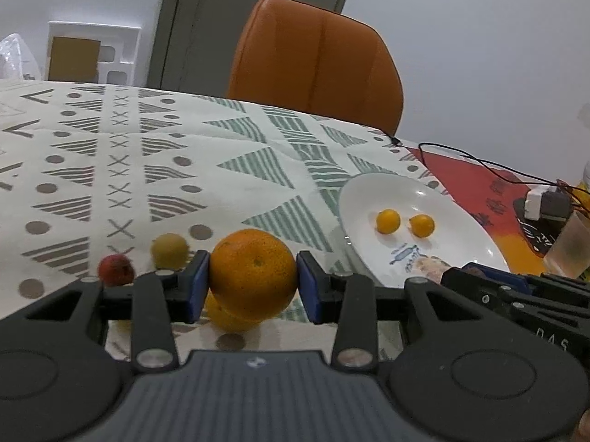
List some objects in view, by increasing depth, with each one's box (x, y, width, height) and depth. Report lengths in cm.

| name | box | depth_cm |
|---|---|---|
| red fruit | [98, 254, 37, 33] | 19.1 |
| yellow fruit | [205, 291, 55, 42] | 19.3 |
| yellow fruit | [150, 233, 39, 37] | 21.7 |
| yellow fruit | [376, 209, 25, 25] | 31.4 |
| yellow fruit | [409, 214, 26, 24] | 32.8 |
| white plate | [339, 173, 169, 114] | 33.0 |
| brown cardboard box | [48, 37, 52, 46] | 136.9 |

